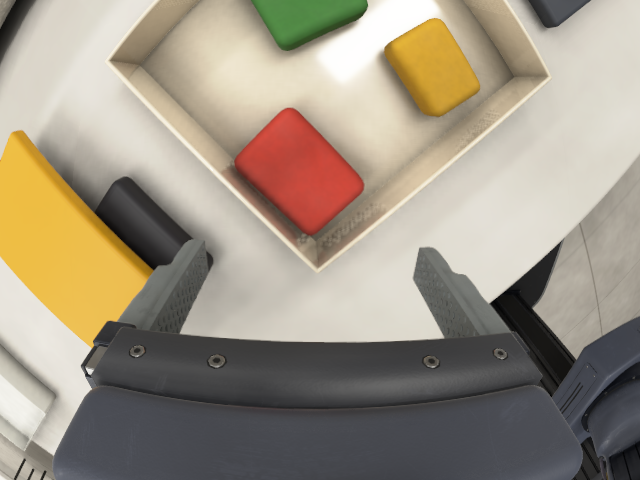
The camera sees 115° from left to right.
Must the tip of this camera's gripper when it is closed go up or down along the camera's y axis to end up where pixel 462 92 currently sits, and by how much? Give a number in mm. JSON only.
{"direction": "up", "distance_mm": 119}

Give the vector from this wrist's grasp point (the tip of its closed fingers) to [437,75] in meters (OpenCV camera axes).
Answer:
(0.088, -0.128, 0.033)

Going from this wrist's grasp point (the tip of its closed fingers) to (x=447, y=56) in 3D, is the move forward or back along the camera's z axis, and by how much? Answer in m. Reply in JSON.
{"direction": "forward", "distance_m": 0.027}

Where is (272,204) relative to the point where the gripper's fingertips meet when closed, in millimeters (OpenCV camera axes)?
(-34, -39, 89)

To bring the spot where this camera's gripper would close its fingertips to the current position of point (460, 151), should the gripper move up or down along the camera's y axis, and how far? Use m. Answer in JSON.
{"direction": "up", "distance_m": 0.074}

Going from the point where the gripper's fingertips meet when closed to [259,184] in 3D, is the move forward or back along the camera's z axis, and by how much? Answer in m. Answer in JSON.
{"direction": "forward", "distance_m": 0.062}

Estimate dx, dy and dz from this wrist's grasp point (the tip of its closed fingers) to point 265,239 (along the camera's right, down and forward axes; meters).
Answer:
(-0.046, -0.011, 0.122)

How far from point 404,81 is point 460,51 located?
0.05 meters

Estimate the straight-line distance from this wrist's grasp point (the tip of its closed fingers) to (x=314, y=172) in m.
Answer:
0.08

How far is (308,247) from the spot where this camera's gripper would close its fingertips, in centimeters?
9.0

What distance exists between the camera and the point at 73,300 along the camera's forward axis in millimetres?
240

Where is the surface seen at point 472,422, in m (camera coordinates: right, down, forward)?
(0.031, 0.037, 0.052)

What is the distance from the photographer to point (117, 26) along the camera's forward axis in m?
0.19

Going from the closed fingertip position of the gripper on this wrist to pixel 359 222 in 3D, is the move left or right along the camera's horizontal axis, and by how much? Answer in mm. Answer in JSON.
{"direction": "right", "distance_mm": 34}

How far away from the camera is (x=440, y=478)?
0.04 metres

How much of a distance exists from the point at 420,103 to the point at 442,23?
6.6 centimetres

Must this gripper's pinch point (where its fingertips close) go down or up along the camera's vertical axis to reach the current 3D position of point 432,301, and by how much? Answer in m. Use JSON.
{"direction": "down", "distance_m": 0.018}

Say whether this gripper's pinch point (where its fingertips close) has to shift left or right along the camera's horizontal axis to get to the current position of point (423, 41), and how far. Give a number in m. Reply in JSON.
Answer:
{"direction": "right", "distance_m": 0.077}

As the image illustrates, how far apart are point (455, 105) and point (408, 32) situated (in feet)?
0.21

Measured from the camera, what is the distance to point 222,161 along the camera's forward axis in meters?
0.22
